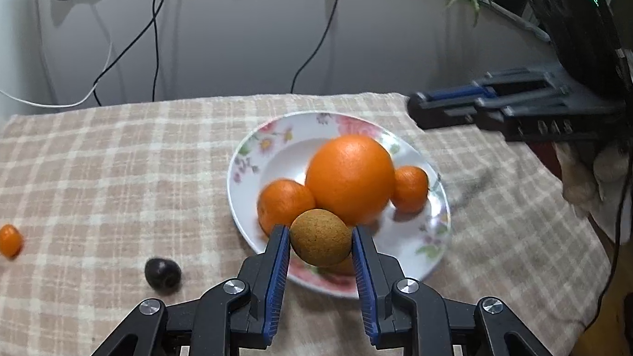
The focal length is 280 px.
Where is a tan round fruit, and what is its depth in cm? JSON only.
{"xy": [320, 237], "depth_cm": 11.1}
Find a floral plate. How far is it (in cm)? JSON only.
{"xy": [279, 150], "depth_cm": 24.2}
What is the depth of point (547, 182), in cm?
33.9
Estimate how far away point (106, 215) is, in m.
0.175
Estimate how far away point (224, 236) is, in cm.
19.5
